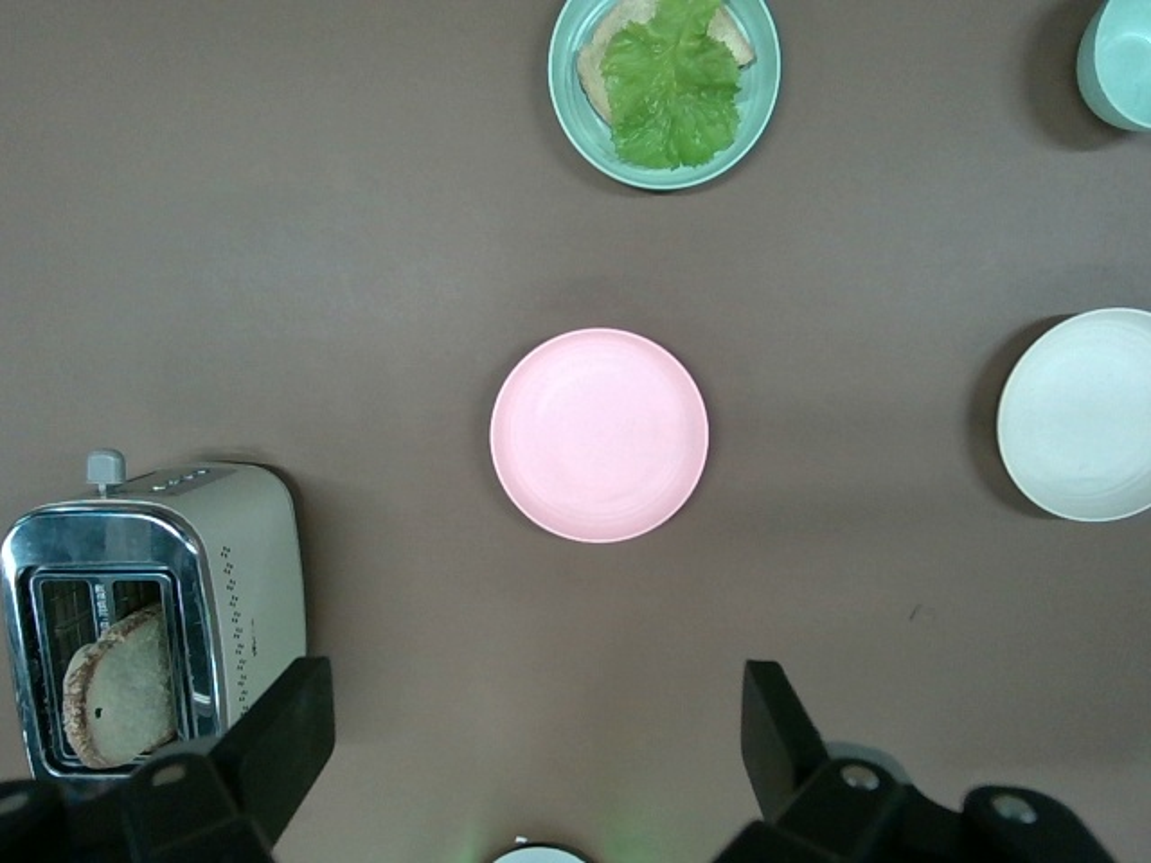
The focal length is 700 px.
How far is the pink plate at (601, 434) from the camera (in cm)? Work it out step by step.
Physical span ≈ 20.1 cm
Edges: (490, 435), (709, 435)
Span in the image = 709 − 490 = 219 px
Depth = focal length × physical span ÷ span in the image = 700 × 20.1 ÷ 219 = 64.2 cm
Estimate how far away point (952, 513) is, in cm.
67.0
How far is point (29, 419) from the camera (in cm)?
65.9
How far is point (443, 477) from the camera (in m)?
0.668
